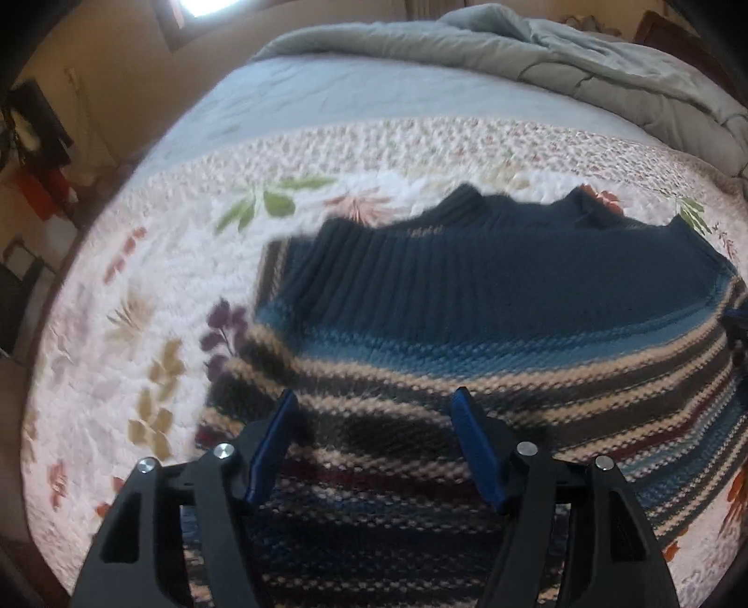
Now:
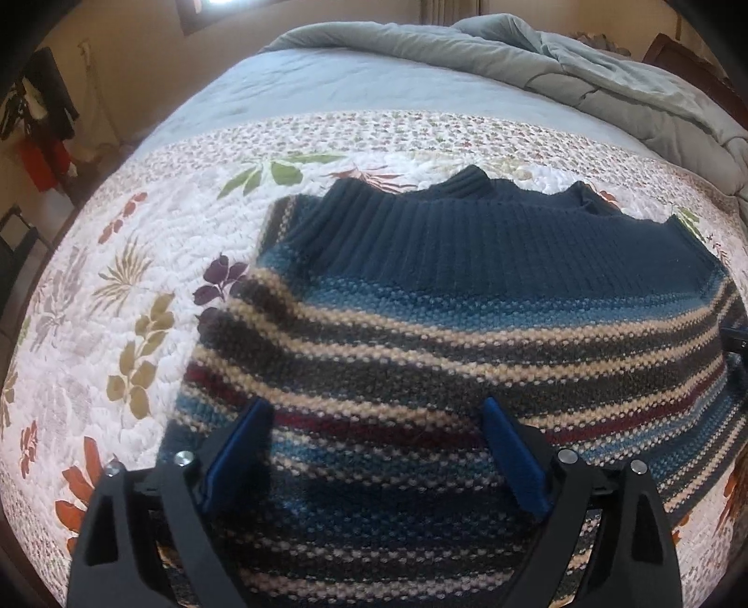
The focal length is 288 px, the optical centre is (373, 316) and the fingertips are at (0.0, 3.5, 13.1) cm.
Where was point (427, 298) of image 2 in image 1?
[418, 346]
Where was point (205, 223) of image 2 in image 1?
[204, 263]
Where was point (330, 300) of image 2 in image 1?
[324, 352]
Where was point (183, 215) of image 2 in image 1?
[182, 255]
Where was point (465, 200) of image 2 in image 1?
[457, 230]
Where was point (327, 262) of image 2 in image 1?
[320, 313]
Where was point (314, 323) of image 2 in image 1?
[310, 376]
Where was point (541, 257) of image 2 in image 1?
[535, 290]
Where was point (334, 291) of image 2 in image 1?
[328, 343]
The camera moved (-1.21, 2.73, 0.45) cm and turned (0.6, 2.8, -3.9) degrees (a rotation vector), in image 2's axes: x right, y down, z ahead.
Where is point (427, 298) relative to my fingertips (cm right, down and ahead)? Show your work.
Same point in image 1: (418, 346)
Lens distortion: small
With the camera's turn undone = (418, 346) rotated by (-0.6, -2.8, 3.9) degrees = (402, 351)
Shift in y = 351 − 298 = 53 px
Pixels from centre = 351 − 316 = 35 px
Depth = (focal length × move down − pixels from centre × move ahead) / shift = (288 × 2.73 − 35 × 0.45) / 53 = (786.24 − 15.75) / 53 = 770.49 / 53 = 14.5 cm
Right of the camera = (x − centre x) × depth / focal length = (427 − 373) × 14.5 / 288 = 2.7 cm
Down from the camera = (y − centre y) × depth / focal length = (298 − 316) × 14.5 / 288 = -0.9 cm
From the fingertips = (right, down, depth) − fingertips = (2.7, -0.9, 14.5) − (0.0, 3.5, 13.1) = (2.7, -4.4, 1.4) cm
Would the fingertips close on that exact spot? no
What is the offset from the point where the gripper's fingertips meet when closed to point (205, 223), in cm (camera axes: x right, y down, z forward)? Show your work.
Same point in image 1: (204, 263)
Lens distortion: too large to triangulate
Depth ≈ 22.3 cm
Right of the camera ≈ -15.5 cm
Down from the camera ≈ -8.6 cm
From the fingertips = (right, down, depth) − fingertips = (-15.5, -8.6, 22.3) − (0.0, 3.5, 13.1) = (-15.5, -12.1, 9.2) cm
Would the fingertips close on that exact spot? no
